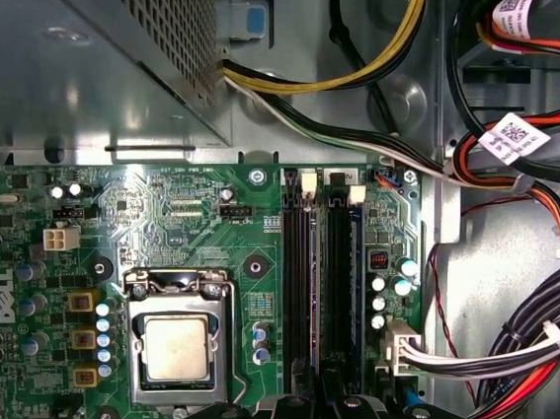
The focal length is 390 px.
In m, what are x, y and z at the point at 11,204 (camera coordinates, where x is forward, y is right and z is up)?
(0.190, -0.129, 0.002)

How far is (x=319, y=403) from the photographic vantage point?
11.6cm

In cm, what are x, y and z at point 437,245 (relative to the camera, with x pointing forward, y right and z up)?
(19.7, 8.0, -1.9)

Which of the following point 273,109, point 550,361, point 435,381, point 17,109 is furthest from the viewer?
point 435,381

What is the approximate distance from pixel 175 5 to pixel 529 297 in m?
0.155

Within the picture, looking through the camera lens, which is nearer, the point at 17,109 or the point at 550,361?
the point at 17,109

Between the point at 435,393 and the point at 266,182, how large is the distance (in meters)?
0.145

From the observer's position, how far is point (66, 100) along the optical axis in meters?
0.100

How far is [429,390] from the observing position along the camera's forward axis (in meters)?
0.201

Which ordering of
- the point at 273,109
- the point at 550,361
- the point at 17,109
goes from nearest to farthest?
the point at 17,109, the point at 550,361, the point at 273,109

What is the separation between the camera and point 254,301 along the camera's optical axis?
190mm

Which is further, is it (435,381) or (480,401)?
(435,381)

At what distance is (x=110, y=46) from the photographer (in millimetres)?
64

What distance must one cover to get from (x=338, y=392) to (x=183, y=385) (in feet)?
0.340

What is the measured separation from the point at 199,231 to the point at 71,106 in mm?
92

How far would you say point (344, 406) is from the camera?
100 mm

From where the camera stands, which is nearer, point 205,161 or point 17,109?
point 17,109

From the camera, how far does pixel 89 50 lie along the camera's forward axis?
0.214 feet

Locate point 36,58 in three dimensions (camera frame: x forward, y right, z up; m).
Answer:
(0.069, -0.042, 0.026)

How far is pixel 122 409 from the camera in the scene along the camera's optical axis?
193mm

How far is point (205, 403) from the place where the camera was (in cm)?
18.7

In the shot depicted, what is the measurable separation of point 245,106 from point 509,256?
15.9 cm

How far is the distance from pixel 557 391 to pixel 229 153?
222mm
